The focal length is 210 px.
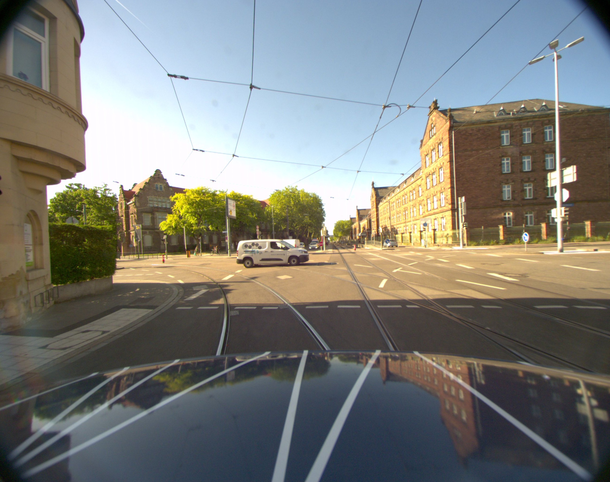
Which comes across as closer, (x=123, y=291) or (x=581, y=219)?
(x=123, y=291)

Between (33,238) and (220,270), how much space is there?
9.13 meters

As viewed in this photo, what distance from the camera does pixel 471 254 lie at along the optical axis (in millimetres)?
17168

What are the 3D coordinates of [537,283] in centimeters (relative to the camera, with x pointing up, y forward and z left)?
(-131, 702, -758)

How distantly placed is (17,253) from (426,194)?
44844mm

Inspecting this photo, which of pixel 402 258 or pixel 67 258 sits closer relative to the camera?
pixel 67 258

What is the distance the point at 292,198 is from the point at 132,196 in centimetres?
4061

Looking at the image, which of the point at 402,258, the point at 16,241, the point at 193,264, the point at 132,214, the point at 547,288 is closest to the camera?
the point at 16,241

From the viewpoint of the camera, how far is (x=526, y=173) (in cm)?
2941

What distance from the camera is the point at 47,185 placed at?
532 cm

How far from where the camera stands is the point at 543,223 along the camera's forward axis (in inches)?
1088

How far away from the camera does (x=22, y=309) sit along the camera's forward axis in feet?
15.3

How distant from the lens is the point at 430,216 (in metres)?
37.4

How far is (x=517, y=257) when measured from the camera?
14.0 meters

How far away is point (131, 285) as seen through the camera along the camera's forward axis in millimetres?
10001

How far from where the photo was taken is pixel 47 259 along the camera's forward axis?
6.15 meters

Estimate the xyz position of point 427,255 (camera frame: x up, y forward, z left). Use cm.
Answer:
(-102, 1804, -1018)

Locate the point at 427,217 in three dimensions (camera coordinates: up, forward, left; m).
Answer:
(4.76, 38.80, -21.90)

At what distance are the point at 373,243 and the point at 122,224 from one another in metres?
60.7

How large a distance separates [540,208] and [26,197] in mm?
45675

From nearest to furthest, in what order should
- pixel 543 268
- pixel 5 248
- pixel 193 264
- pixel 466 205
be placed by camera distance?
pixel 5 248
pixel 543 268
pixel 193 264
pixel 466 205

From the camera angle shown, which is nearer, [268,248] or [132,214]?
[268,248]

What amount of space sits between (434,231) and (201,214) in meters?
39.8
